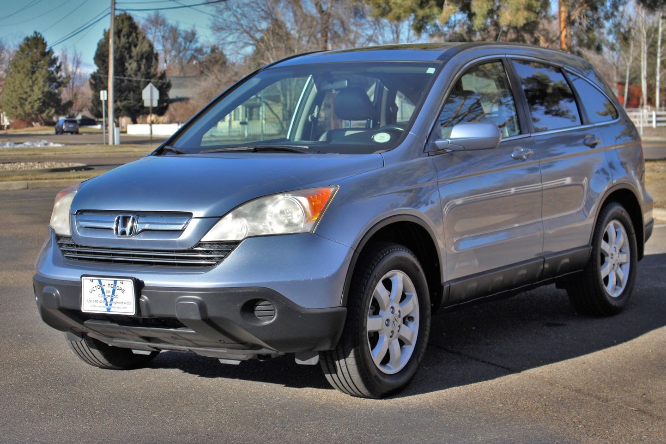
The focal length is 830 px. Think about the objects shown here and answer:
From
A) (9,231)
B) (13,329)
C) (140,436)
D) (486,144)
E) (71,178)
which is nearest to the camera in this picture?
(140,436)

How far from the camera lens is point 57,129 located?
68.8m

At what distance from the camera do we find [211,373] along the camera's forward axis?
468 centimetres

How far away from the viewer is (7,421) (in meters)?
3.87

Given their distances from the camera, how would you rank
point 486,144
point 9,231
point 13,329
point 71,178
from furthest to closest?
1. point 71,178
2. point 9,231
3. point 13,329
4. point 486,144

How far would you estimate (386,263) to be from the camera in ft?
13.3

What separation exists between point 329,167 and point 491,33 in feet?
58.1

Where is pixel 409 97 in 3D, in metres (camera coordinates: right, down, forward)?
(0.44, -0.71, 4.78)

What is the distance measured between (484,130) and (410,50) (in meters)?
0.93

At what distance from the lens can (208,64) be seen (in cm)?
6260

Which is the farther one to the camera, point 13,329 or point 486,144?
point 13,329

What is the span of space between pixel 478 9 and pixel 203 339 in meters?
17.2

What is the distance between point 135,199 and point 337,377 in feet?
4.25

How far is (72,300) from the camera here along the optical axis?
389 cm

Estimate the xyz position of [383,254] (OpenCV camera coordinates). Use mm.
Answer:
(244, 160, 4046)

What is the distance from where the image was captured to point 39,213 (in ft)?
41.1

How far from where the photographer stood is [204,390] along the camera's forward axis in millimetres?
4355

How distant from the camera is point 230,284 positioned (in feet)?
11.8

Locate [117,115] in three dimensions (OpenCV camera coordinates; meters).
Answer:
(-20.04, -9.86, 77.21)

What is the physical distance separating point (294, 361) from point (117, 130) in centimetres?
4110

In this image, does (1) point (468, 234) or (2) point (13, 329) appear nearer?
(1) point (468, 234)

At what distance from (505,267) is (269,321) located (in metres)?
1.86

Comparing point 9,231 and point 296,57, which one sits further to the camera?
point 9,231
